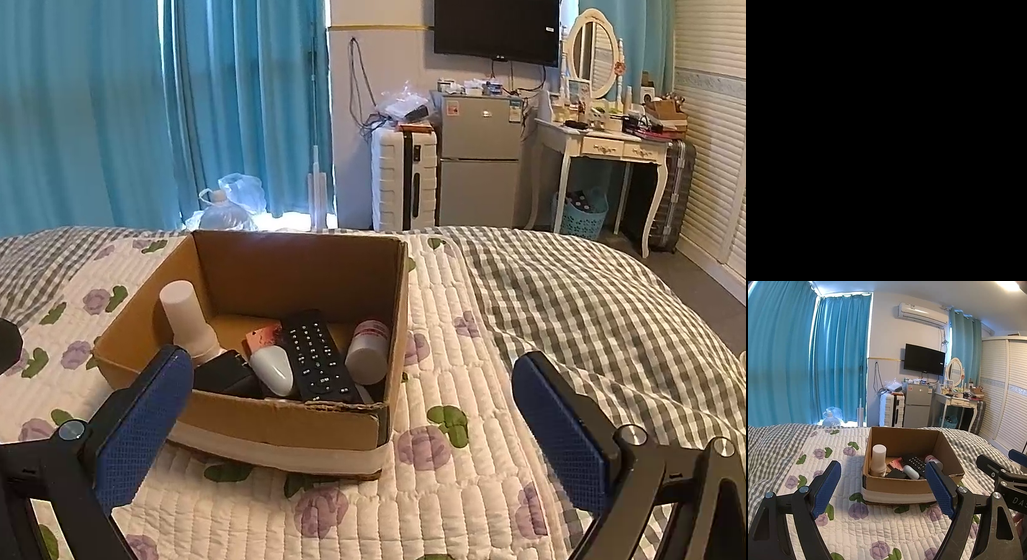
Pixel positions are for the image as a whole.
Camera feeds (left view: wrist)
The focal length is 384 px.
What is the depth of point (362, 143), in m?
2.12
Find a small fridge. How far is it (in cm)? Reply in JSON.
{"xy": [479, 157], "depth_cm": 175.3}
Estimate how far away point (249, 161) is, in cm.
218.3
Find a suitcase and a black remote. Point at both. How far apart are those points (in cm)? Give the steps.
Suitcase: pixel (405, 179), depth ~ 176.4 cm
Black remote: pixel (318, 359), depth ~ 31.2 cm
Difference in the image plane ~ 46.2 cm
Depth difference = 176.4 - 31.2 = 145.2 cm
Total distance = sqrt(difference in the image plane**2 + depth difference**2) = sqrt(46.2**2 + 145.2**2) = 152.4 cm
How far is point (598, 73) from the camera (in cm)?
175.5
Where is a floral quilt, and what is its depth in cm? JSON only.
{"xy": [417, 536], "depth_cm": 20.1}
